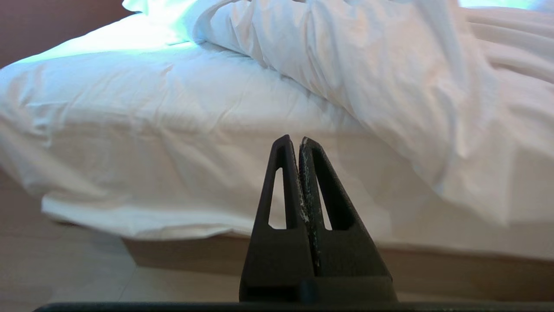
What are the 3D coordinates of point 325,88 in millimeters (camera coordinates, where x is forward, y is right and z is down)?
(390, 65, -95)

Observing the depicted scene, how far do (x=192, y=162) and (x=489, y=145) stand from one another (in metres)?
0.415

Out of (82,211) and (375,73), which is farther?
(82,211)

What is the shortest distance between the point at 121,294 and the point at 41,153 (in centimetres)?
45.1

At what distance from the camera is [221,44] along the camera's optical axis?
1.859 feet

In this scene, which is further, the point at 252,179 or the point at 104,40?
the point at 104,40

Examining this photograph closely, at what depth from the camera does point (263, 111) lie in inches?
17.00

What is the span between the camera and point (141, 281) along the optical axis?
78.3 cm

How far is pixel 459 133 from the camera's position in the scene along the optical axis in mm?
307

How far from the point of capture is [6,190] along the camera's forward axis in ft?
3.472

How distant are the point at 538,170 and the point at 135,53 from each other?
67.8cm

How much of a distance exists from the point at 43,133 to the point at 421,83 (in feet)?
2.002

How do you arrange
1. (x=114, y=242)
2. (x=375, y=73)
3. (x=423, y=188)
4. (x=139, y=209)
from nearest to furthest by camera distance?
(x=375, y=73)
(x=423, y=188)
(x=139, y=209)
(x=114, y=242)

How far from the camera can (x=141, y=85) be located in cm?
47.5

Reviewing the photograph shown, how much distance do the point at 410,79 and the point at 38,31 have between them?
179.9 cm

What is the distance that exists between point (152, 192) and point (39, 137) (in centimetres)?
22.0

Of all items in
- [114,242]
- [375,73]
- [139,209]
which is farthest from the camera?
[114,242]

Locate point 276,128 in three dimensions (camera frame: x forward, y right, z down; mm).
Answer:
(428, -4, -43)

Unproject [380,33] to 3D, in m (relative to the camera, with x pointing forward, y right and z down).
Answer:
(0.348, 0.128, -0.155)

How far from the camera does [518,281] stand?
2.173 feet

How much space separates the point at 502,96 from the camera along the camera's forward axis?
318 mm

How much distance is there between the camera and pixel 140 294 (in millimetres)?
755

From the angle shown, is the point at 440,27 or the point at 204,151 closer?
the point at 440,27
